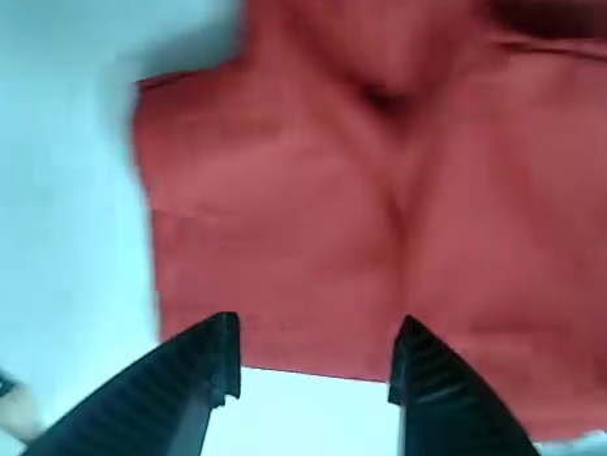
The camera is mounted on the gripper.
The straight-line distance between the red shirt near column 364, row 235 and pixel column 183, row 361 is 9.2 cm.
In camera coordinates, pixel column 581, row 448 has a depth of 22.7 cm.
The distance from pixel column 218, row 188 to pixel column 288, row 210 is 2.4 cm.
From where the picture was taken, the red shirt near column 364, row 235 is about 19.1 cm away.
